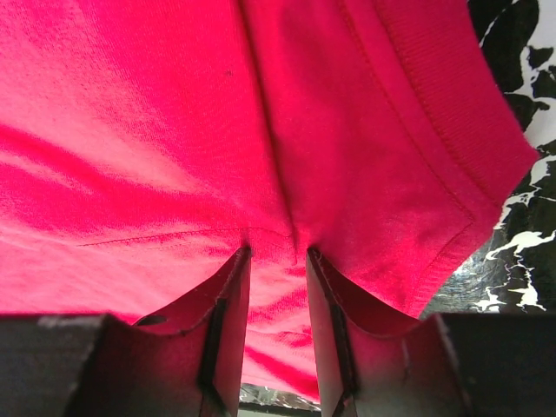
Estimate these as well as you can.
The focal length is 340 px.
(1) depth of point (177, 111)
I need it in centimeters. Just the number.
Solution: 10.1
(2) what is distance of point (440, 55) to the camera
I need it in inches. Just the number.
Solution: 3.0
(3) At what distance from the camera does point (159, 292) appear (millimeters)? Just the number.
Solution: 212
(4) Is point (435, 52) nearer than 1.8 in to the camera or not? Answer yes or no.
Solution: no
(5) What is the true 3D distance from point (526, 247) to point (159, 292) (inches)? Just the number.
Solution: 7.5
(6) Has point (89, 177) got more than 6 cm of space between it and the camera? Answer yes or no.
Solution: yes
